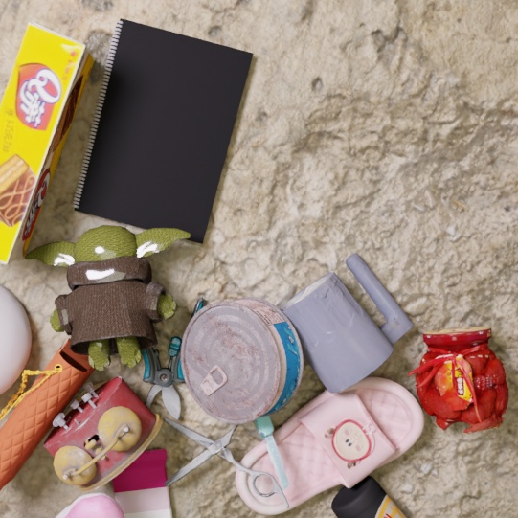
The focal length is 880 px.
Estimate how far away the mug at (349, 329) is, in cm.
94.3
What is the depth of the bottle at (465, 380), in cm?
93.2
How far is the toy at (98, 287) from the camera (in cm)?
93.4
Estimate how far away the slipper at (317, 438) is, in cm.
97.1
